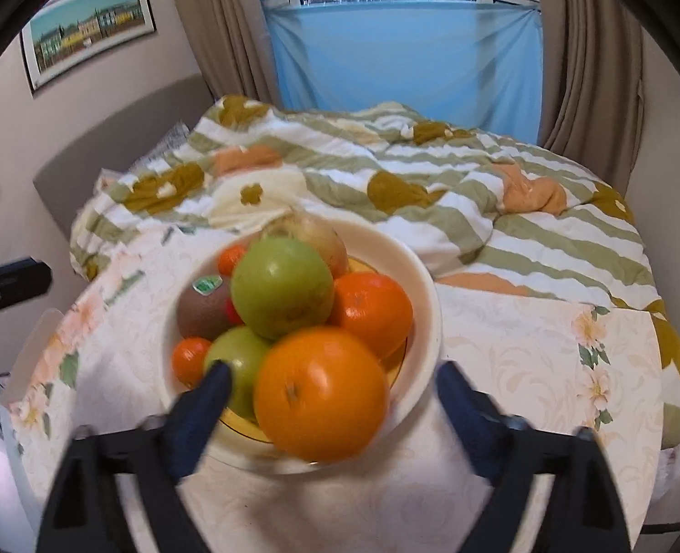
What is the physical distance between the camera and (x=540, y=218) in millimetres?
535

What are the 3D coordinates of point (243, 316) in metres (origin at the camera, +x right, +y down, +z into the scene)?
(-0.049, 0.020, 0.134)

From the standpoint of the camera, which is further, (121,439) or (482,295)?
(482,295)

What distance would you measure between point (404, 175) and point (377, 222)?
221 mm

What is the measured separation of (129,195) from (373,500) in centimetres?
108.6

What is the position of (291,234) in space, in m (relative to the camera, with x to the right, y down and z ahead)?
(-0.031, -0.027, 0.178)

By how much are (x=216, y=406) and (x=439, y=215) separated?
0.455 meters

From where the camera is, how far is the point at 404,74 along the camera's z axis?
1.032 meters

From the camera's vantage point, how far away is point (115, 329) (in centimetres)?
23.0

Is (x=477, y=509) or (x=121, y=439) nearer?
(x=121, y=439)

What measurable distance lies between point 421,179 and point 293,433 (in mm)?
698

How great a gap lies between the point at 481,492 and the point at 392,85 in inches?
56.93

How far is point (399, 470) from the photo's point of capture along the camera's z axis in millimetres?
130

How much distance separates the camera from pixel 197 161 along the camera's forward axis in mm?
835

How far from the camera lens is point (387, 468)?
13.2 centimetres

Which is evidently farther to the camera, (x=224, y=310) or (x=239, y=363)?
(x=224, y=310)

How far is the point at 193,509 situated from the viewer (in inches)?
4.55

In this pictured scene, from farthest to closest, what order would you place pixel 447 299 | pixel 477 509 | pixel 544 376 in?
pixel 447 299, pixel 544 376, pixel 477 509

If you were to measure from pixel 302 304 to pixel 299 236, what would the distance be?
0.064m

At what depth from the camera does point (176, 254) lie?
29.8cm

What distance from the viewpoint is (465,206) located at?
48.9 centimetres

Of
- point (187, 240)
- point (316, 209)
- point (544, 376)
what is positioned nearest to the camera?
point (544, 376)

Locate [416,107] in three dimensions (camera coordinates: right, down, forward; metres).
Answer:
(0.370, -0.813, 1.127)
